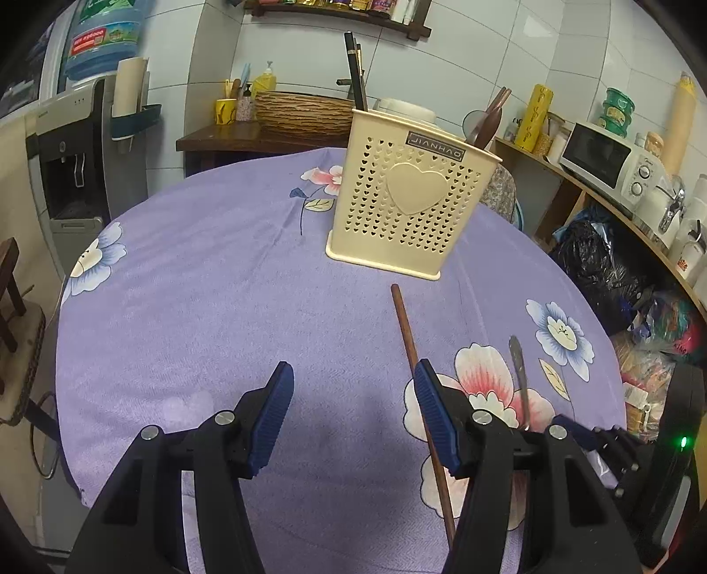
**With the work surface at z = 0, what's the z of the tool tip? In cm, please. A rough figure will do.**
5 cm

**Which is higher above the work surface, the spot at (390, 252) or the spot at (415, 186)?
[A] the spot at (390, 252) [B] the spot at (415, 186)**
[B]

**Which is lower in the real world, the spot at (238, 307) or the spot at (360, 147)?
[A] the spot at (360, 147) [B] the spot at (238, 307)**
[B]

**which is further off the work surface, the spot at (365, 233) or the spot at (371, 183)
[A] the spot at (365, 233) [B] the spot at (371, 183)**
[B]

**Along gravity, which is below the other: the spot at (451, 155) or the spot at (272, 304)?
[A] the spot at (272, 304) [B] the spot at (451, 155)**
[A]

